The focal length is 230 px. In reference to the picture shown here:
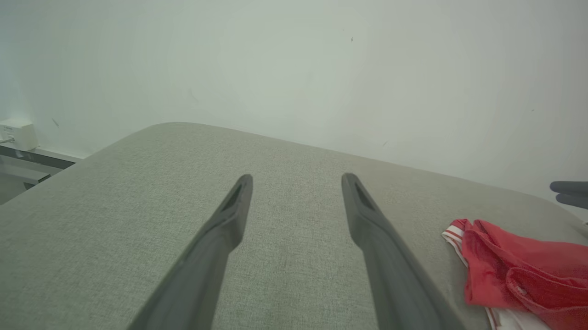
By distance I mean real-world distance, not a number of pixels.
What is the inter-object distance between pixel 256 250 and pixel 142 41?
2.143 feet

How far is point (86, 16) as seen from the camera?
1.772 feet

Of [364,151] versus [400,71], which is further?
[364,151]

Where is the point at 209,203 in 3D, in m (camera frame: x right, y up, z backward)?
(-0.103, -0.036, -0.272)

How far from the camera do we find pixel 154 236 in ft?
0.737

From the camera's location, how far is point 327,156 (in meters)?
0.456

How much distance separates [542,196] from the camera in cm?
73.3

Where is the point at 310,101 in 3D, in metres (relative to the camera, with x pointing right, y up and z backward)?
(0.047, 0.205, -0.625)

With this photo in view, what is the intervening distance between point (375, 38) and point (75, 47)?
807 millimetres

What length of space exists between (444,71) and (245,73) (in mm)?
527

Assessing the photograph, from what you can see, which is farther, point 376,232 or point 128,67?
point 128,67

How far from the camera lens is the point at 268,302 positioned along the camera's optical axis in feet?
0.635

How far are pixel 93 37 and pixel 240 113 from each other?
436 millimetres

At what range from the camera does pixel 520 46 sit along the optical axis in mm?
533

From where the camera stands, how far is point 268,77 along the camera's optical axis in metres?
0.599

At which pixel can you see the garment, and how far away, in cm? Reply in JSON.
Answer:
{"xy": [519, 271], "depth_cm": 21.6}

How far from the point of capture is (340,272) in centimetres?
22.7

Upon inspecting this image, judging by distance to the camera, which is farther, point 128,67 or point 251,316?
point 128,67
